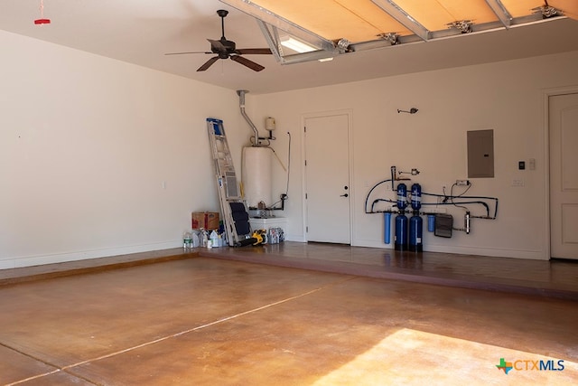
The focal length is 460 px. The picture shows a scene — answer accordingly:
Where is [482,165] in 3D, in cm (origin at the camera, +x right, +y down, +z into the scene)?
(303, -42, 720)

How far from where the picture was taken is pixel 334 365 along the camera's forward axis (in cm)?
305

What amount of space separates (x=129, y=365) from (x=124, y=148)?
4.89m

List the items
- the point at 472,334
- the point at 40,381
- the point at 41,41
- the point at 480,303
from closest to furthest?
1. the point at 40,381
2. the point at 472,334
3. the point at 480,303
4. the point at 41,41

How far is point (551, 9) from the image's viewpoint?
3.59m

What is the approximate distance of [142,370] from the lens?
301 centimetres

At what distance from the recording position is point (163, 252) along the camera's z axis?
756cm

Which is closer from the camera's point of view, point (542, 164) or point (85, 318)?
point (85, 318)

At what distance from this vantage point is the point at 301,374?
291cm

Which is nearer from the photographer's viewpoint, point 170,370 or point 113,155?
point 170,370

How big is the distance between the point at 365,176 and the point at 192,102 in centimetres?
343

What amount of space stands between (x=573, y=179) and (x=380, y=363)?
5.13 meters

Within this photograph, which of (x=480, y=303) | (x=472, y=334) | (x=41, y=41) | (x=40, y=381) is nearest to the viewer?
(x=40, y=381)

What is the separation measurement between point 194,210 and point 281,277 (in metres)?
3.00

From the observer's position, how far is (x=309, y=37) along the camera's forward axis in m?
4.30

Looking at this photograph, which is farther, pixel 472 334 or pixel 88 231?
pixel 88 231

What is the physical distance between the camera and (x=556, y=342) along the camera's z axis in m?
3.48

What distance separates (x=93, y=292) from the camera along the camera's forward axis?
5.20 m

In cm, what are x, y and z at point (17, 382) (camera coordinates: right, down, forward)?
(-167, 117, 283)

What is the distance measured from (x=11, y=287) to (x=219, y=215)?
3.72 meters

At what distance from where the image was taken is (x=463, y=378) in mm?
2844

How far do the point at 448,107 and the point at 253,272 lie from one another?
411cm

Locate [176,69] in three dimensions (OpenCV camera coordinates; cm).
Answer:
(-187, -206, 766)
